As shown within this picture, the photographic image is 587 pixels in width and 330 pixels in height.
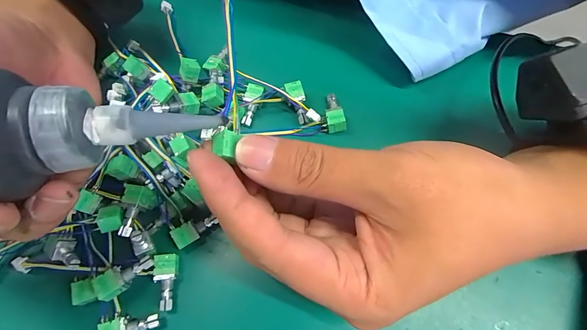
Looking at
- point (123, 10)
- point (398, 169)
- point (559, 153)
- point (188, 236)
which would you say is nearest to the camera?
point (398, 169)

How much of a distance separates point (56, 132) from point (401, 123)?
0.624 feet

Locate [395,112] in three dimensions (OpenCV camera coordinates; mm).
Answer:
(72, -37, 219)

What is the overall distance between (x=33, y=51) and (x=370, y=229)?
7.43 inches

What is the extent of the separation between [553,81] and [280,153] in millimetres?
115

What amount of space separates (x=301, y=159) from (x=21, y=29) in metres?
0.159

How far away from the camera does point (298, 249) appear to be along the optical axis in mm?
115

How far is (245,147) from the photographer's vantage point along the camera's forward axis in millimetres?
124

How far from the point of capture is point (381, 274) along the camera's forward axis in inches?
4.54

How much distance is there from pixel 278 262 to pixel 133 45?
212 millimetres

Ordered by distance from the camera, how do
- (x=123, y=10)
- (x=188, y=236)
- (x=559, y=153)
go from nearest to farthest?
(x=559, y=153), (x=188, y=236), (x=123, y=10)

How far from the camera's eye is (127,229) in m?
0.172

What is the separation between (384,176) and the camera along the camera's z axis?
115mm

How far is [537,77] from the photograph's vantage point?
0.440 ft

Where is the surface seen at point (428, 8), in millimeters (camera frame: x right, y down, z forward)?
(86, -100, 201)

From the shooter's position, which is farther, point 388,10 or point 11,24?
point 388,10

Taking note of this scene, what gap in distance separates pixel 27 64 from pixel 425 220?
7.90 inches

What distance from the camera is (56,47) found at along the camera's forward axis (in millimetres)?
178

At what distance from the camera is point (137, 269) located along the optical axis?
164 mm

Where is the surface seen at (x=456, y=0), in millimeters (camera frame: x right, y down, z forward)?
(103, -104, 198)

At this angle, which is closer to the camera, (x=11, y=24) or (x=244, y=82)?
(x=11, y=24)

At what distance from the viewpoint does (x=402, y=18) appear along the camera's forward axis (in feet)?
0.660

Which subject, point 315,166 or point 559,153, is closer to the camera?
point 315,166
